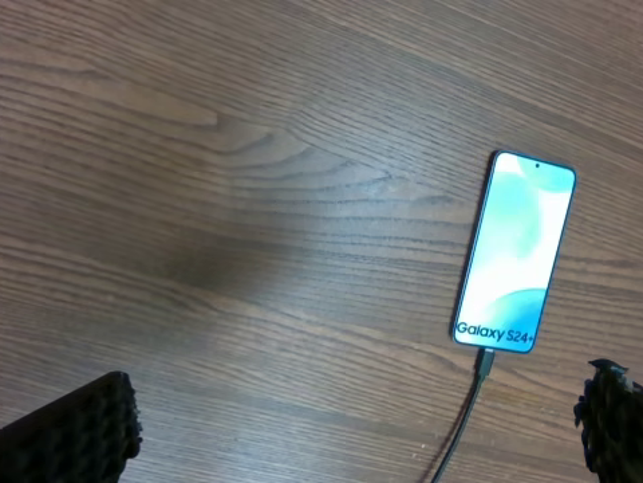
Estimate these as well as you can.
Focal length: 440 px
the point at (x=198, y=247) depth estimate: 0.318 metres
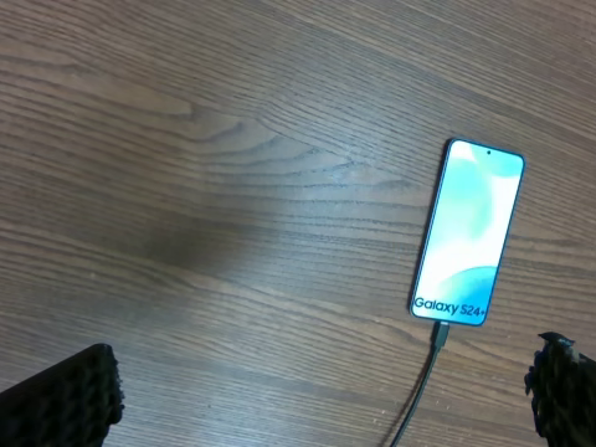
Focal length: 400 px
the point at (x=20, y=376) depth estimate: 0.312 metres
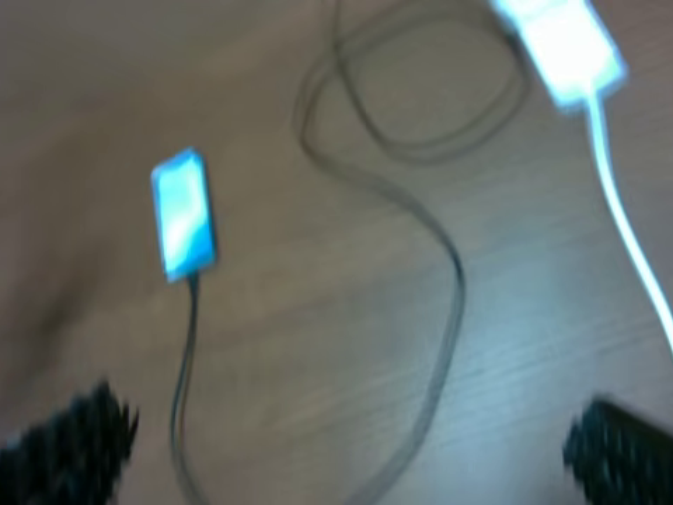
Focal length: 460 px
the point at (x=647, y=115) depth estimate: 0.387 metres
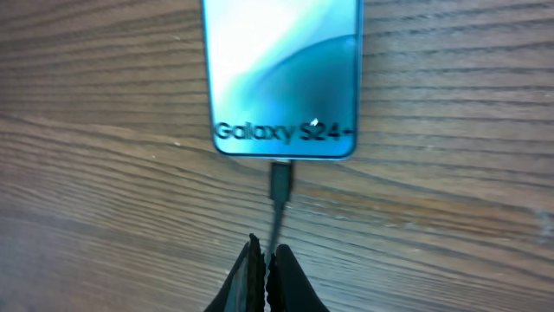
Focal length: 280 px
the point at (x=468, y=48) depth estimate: 0.123 metres
